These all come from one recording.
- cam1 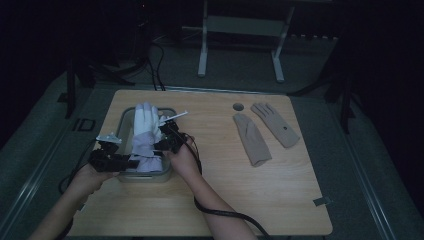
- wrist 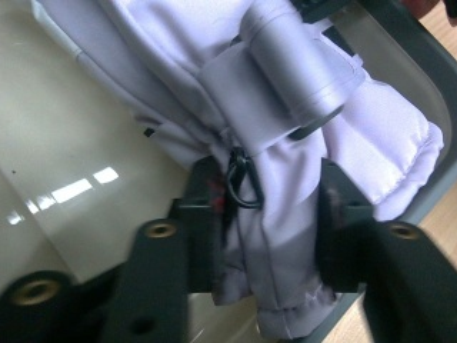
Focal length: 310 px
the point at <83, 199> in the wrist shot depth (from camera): 16.7 centimeters.
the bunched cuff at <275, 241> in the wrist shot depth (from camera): 8.6 centimeters.
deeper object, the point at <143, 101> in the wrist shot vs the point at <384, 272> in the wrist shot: The point at <143, 101> in the wrist shot.
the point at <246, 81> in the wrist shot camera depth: 8.3 centimeters.
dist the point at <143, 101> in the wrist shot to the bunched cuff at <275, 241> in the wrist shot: 6.1 centimeters.
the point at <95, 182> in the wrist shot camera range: 17.1 centimeters.
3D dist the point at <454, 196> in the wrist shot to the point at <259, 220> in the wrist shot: 21.0 centimeters.
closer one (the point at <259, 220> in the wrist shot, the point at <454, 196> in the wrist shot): The point at <259, 220> in the wrist shot.
